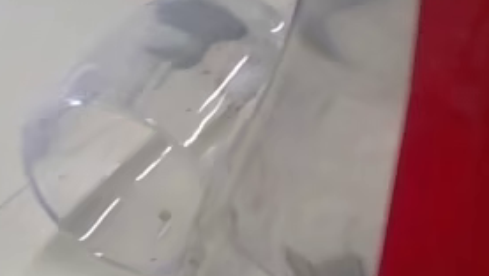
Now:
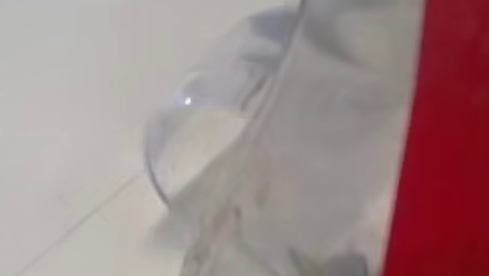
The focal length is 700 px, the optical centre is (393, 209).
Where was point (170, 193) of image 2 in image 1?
[60, 209]
